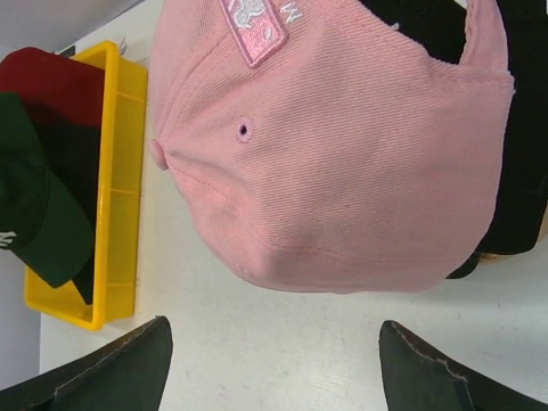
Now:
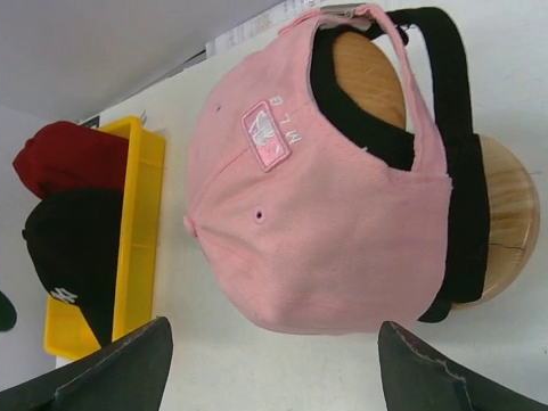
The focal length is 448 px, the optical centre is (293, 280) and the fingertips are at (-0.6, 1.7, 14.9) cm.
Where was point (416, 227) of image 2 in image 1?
[461, 146]
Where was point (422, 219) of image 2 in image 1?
[470, 135]
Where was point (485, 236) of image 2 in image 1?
out of view
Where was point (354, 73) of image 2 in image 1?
out of view
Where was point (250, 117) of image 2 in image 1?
out of view
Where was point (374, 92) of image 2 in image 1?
out of view
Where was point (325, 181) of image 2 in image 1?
[336, 77]
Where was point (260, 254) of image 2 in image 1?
[245, 186]
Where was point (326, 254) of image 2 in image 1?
[335, 185]
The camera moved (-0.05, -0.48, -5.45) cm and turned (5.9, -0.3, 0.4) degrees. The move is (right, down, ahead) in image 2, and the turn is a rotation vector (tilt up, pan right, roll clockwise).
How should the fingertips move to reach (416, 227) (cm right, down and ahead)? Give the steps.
Same point in image 1: (461, 146)
Lens distortion: small
With the camera's turn undone = (461, 146) rotated by (-5.9, 0.3, -0.4) degrees = (459, 194)
Shift in x = 459 - 416 = 43 px
Pixels from centre = 459 - 293 = 166 px
Depth = (focal length * move right - pixels from centre * move ahead) / shift = (448 * (-0.05) - 166 * (-5.45)) / 43 = (-22.4 - (-904.7)) / 43 = 882.3 / 43 = 20.5 cm
Right of the camera = (x - centre x) * depth / focal length = (416 - 293) * 20.5 / 448 = 5.6 cm
Down from the camera = (y - centre y) * depth / focal length = (227 - 280) * 20.5 / 448 = -2.4 cm
From the fingertips = (right, down, depth) - fingertips = (5.6, -2.4, 20.5) - (-0.6, 1.7, 14.9) = (6.2, -4.1, 5.6) cm
Is that point where the fingertips would close? no
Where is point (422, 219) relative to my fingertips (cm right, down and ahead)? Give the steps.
Same point in image 1: (470, 135)
Lens distortion: small
With the camera's turn undone = (470, 135) rotated by (-5.9, 0.3, -0.4) degrees = (467, 183)
Shift in x = 467 - 422 = 45 px
Pixels from centre = 467 - 293 = 174 px
Depth = (focal length * move right - pixels from centre * move ahead) / shift = (448 * (-0.05) - 174 * (-5.45)) / 45 = (-22.4 - (-948.3)) / 45 = 925.9 / 45 = 20.6 cm
Right of the camera = (x - centre x) * depth / focal length = (422 - 293) * 20.6 / 448 = 5.9 cm
Down from the camera = (y - centre y) * depth / focal length = (219 - 280) * 20.6 / 448 = -2.8 cm
From the fingertips = (right, down, depth) - fingertips = (5.9, -2.8, 20.6) - (-0.6, 1.7, 14.9) = (6.5, -4.5, 5.7) cm
Is that point where the fingertips would close? no
